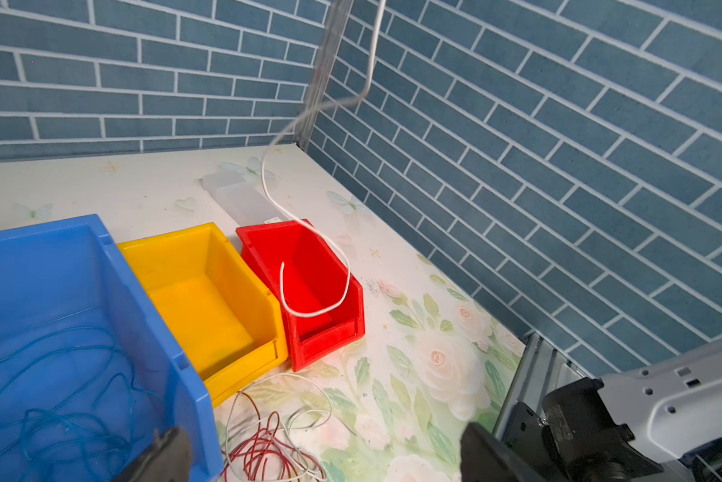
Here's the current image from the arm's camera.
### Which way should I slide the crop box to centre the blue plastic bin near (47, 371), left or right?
Left.

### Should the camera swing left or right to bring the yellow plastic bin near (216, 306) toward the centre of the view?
Left.

